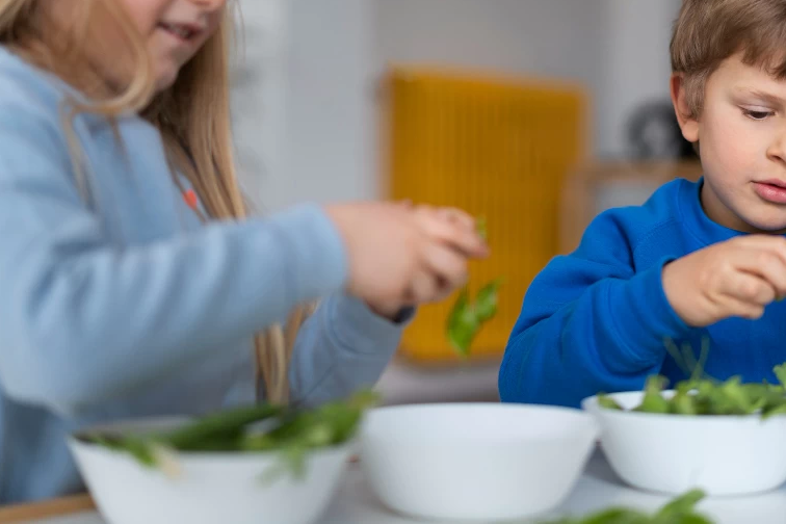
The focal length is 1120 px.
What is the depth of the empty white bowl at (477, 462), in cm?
57.9
